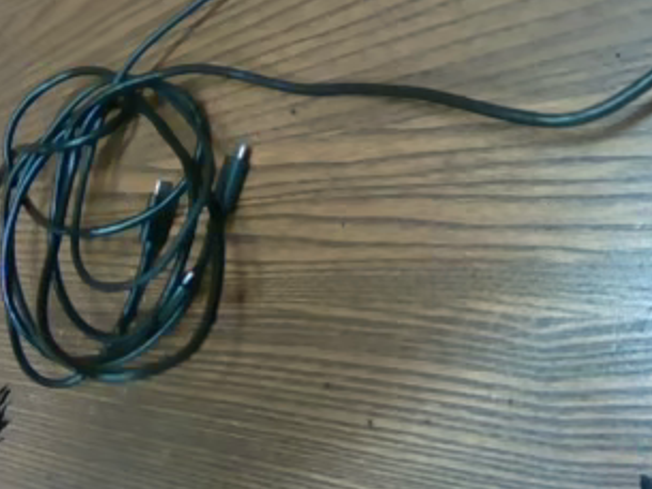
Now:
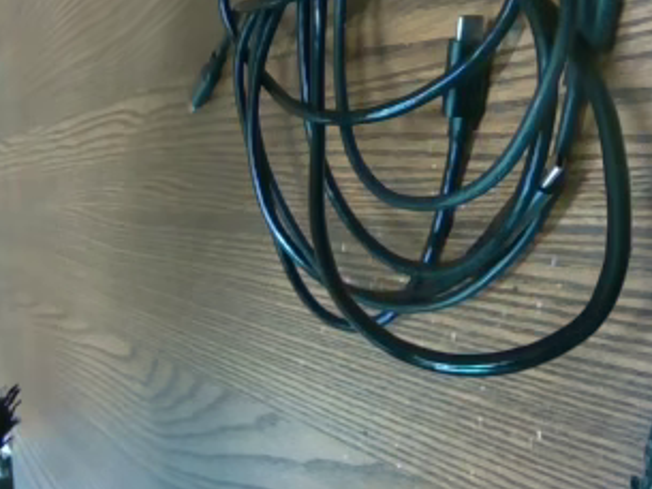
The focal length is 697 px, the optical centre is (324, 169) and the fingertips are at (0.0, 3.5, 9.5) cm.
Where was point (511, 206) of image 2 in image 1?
[164, 293]
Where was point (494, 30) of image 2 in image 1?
[176, 191]
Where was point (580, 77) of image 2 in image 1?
[213, 225]
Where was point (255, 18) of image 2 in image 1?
[27, 157]
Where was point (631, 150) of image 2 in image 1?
[230, 268]
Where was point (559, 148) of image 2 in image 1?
[195, 264]
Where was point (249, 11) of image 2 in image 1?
[24, 152]
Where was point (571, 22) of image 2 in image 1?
[213, 194]
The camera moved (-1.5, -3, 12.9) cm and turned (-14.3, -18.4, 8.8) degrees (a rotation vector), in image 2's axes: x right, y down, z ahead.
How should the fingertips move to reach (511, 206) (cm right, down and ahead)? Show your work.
In image 1: (164, 293)
Lens distortion: small
With the camera's turn undone = (164, 293) rotated by (14.3, 18.4, -8.8) degrees = (399, 121)
Shift in x = 399 - 511 = -112 px
Pixels from centre = 399 - 324 = 75 px
Depth = (focal length * move right - pixels from centre * move ahead) / shift = (697 * (-1.5) - 75 * 12.9) / (-112) = (-1045.5 - 967.5) / (-112) = -2013 / (-112) = 18.0 cm
Right of the camera = (x - centre x) * depth / focal length = (511 - 324) * 18.0 / 697 = 4.8 cm
Down from the camera = (y - centre y) * depth / focal length = (206 - 169) * 18.0 / 697 = 1.0 cm
Offset = (right, down, depth) - fingertips = (4.8, 1.0, 18.0) - (0.0, 3.5, 9.5) = (4.8, -2.5, 8.5) cm
Between the fingers? no
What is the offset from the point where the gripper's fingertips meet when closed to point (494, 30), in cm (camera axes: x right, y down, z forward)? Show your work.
In image 1: (176, 191)
Lens distortion: small
With the camera's turn undone = (176, 191) rotated by (14.3, 18.4, -8.8) degrees = (393, 20)
Shift in x = 393 - 494 = -101 px
Pixels from centre = 393 - 324 = 69 px
Depth = (focal length * move right - pixels from centre * move ahead) / shift = (697 * (-1.5) - 69 * 12.9) / (-101) = (-1045.5 - 890.1) / (-101) = -1935.6 / (-101) = 19.2 cm
Right of the camera = (x - centre x) * depth / focal length = (494 - 324) * 19.2 / 697 = 4.7 cm
Down from the camera = (y - centre y) * depth / focal length = (30 - 169) * 19.2 / 697 = -3.8 cm
Offset = (right, down, depth) - fingertips = (4.7, -3.8, 19.2) - (0.0, 3.5, 9.5) = (4.7, -7.3, 9.7) cm
Between the fingers? no
